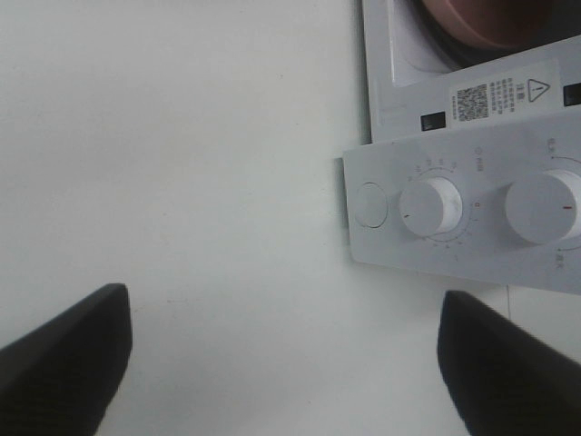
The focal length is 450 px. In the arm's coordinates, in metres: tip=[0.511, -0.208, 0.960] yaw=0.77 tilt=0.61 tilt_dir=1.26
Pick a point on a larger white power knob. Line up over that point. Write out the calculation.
Larger white power knob: pixel (541, 206)
Going straight down, the gripper lands at: (122, 236)
Offset right in the picture ~ 0.164 m
Offset up in the picture ~ 0.028 m
Picture right, in the arm's axes = (cos(yaw), sin(yaw)) = (cos(0.77), sin(0.77)) = (0.718, 0.696)
Picture up, in the arm's axes = (-sin(yaw), cos(yaw)) = (-0.696, 0.718)
Move = offset right * picture right + offset up * picture up = 0.164 * (0.718, 0.696) + 0.028 * (-0.696, 0.718) = (0.098, 0.134) m
New position = tip + move = (0.511, -0.208) + (0.098, 0.134) = (0.609, -0.074) m
Distance to move = sqrt(0.098**2 + 0.134**2) = 0.166 m
Lined up before the move (within 0.02 m)? 0.166 >= 0.02, so no
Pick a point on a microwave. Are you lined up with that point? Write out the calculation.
Microwave: pixel (463, 190)
Going straight down, the gripper lands at: (122, 236)
Offset right in the picture ~ 0.177 m
Offset up in the picture ~ 0.032 m
Picture right, in the arm's axes = (cos(yaw), sin(yaw)) = (cos(0.77), sin(0.77)) = (0.718, 0.696)
Picture up, in the arm's axes = (-sin(yaw), cos(yaw)) = (-0.696, 0.718)
Move = offset right * picture right + offset up * picture up = 0.177 * (0.718, 0.696) + 0.032 * (-0.696, 0.718) = (0.105, 0.146) m
New position = tip + move = (0.511, -0.208) + (0.105, 0.146) = (0.616, -0.062) m
Distance to move = sqrt(0.105**2 + 0.146**2) = 0.180 m
Lined up (within 0.02 m)? 0.180 >= 0.02, so no
